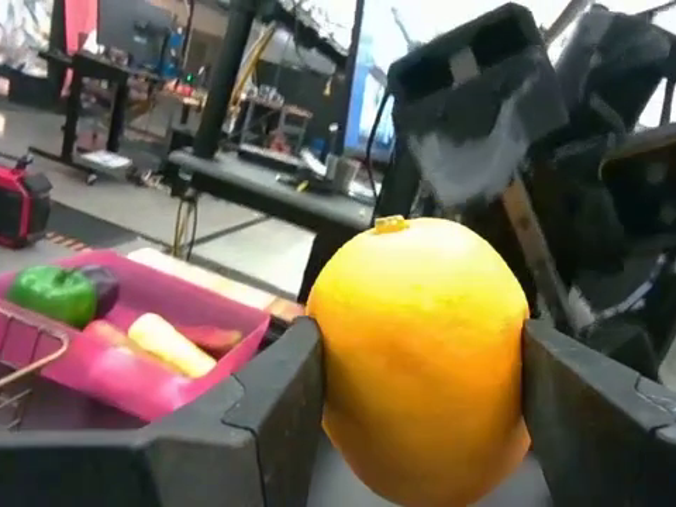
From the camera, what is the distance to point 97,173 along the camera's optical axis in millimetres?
4326

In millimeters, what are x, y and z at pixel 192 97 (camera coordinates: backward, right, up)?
(-5150, -1578, 1701)

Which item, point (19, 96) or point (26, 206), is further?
point (19, 96)

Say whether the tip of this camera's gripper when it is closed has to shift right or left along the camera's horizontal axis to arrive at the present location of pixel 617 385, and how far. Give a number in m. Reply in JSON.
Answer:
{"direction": "right", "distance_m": 0.023}

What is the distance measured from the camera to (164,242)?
3.30 metres

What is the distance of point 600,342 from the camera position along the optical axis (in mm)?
184

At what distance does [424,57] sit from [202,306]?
50.6cm

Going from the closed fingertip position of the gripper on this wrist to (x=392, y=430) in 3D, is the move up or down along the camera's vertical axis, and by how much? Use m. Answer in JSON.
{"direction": "down", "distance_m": 0.018}

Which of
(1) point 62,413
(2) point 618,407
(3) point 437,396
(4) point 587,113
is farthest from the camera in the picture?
(1) point 62,413

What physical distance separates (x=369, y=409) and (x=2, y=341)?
507 mm

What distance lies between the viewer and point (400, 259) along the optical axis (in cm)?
10.0

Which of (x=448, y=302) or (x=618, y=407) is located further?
(x=448, y=302)

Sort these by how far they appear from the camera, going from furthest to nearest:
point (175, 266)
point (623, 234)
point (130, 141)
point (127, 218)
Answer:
point (130, 141) → point (127, 218) → point (175, 266) → point (623, 234)

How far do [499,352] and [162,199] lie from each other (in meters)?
4.49

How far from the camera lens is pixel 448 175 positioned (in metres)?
0.14

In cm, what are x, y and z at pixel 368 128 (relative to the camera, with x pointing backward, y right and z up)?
(-94.4, 6.5, 25.7)

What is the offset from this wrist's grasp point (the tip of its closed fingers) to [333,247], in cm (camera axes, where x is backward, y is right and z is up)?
(-89.3, -2.8, 3.4)

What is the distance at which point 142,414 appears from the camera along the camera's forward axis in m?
0.46

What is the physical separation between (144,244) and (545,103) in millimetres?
3344

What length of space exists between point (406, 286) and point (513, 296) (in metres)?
0.03

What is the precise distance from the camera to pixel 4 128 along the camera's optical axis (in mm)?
4560

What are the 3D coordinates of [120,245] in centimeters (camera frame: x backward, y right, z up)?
(-307.3, -139.5, 4.9)

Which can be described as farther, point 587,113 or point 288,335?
point 587,113

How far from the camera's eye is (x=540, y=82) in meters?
0.15

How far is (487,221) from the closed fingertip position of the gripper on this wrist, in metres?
0.10

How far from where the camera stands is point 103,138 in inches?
186.91

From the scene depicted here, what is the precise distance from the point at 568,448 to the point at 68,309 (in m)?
0.53
